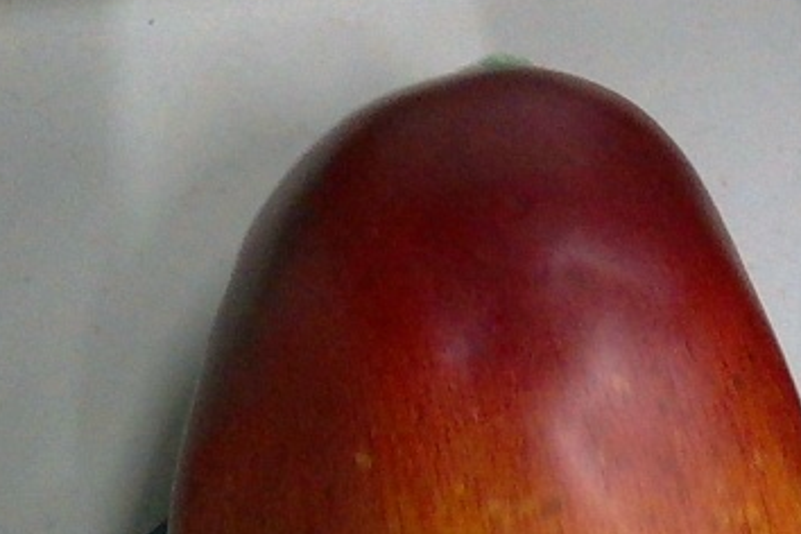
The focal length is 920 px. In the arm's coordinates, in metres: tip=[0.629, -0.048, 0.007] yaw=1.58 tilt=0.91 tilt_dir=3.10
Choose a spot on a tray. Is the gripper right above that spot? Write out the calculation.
Tray: pixel (39, 121)
Spot straight below the gripper: (593, 514)
Gap right in the image ~ -0.076 m
Gap up in the image ~ 0.061 m
Image right, in the arm's axes = (cos(yaw), sin(yaw)) = (cos(1.58), sin(1.58)) = (-0.009, 1.000)
Image up, in the arm's axes = (-sin(yaw), cos(yaw)) = (-1.000, -0.009)
Move = gap right * image right + gap up * image up = -0.076 * (-0.009, 1.000) + 0.061 * (-1.000, -0.009) = (-0.060, -0.077) m
Goal = tip + move = (0.629, -0.048) + (-0.060, -0.077) = (0.569, -0.125) m
Distance to move = sqrt((-0.060)**2 + (-0.077)**2) = 0.098 m
Lined up (within 0.02 m)? 0.098 >= 0.02, so no
